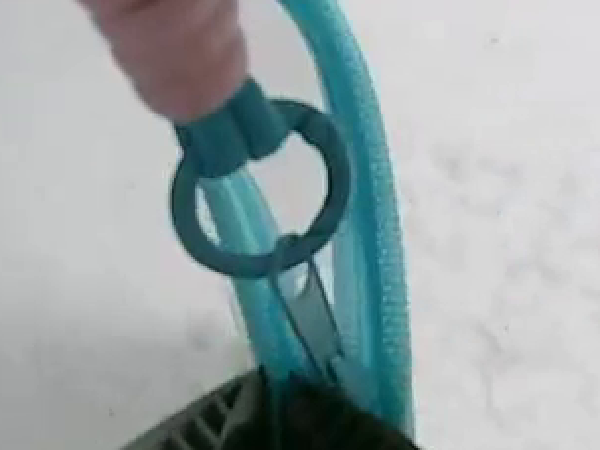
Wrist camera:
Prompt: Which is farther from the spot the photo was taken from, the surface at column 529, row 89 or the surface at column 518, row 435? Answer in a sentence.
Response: That's the surface at column 529, row 89.

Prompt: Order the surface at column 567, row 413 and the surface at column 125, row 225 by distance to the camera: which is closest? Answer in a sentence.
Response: The surface at column 567, row 413 is closest.

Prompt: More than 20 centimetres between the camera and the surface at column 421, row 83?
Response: Yep

